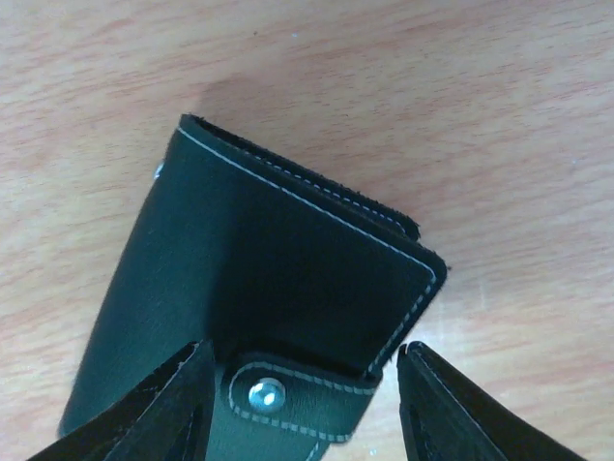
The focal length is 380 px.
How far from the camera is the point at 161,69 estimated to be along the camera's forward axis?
0.334ft

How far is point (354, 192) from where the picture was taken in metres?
0.106

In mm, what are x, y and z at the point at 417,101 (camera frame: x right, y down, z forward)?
(30, -35, 102)

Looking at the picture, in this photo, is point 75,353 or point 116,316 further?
point 75,353

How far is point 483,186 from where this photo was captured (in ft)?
0.352

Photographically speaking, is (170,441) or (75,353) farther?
(75,353)

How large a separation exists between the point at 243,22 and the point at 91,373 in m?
0.103

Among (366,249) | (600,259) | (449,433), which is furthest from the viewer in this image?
(600,259)

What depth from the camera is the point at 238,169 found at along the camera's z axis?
0.088 meters

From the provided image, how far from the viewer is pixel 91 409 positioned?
0.104 meters

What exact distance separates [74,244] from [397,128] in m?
0.102

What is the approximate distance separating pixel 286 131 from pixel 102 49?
2.14 inches

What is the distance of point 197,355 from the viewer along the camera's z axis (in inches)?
3.40

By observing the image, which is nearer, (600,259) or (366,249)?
(366,249)

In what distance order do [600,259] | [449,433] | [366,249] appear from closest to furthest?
[449,433], [366,249], [600,259]

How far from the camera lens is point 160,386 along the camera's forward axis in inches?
2.75

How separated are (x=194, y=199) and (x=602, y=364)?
13.4 cm

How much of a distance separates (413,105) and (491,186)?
0.032 metres

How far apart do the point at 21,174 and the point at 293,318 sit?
0.297 ft

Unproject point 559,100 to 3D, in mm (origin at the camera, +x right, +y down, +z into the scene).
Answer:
(68, -35, 101)

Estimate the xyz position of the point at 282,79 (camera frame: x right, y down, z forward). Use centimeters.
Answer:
(-0.7, -4.0, 10.2)

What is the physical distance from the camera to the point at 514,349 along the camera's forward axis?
0.120 meters

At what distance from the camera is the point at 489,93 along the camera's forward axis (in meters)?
0.101
